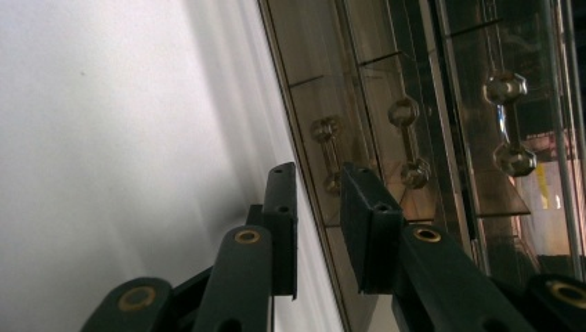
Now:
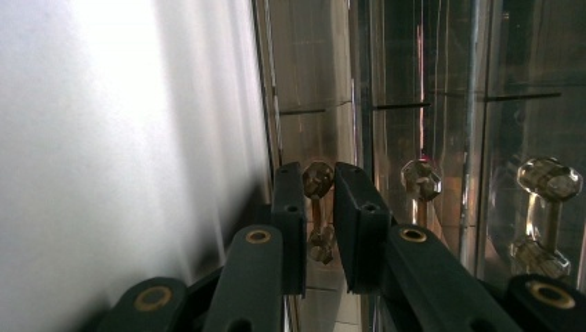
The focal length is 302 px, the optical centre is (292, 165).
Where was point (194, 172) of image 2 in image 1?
[225, 118]
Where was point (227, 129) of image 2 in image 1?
[249, 94]
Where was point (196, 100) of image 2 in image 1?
[223, 72]
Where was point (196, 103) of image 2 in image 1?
[223, 74]
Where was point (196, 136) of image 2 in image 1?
[225, 95]
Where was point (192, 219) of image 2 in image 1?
[227, 149]
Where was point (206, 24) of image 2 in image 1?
[225, 24]
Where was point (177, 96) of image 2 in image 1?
[209, 68]
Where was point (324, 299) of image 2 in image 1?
hidden
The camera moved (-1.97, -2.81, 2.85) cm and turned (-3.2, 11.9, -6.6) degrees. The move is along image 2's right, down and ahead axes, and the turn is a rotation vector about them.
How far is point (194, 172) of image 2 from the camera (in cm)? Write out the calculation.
In image 1: (225, 118)
Lens distortion: small
Without the rotation = (225, 118) rotated by (3.2, -11.9, 6.6) degrees = (161, 85)
Parallax in y = 85 - 172 = -87 px
Pixels from centre = 85 - 165 = -80 px
Depth = (focal length * move down - pixels from centre * move ahead) / parallax = (302 * (-2.81) - (-80) * 2.85) / (-87) = (-848.62 - (-228)) / (-87) = -620.62 / (-87) = 7.1 cm
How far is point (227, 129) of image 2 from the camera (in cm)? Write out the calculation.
In image 1: (249, 94)
Lens distortion: small
Without the rotation = (249, 94) rotated by (3.2, -11.9, 6.6) degrees = (191, 63)
Parallax in y = 63 - 129 = -66 px
Pixels from centre = 63 - 165 = -102 px
Depth = (focal length * move down - pixels from centre * move ahead) / parallax = (302 * (-2.81) - (-102) * 2.85) / (-66) = (-848.62 - (-290.7)) / (-66) = -557.92 / (-66) = 8.5 cm
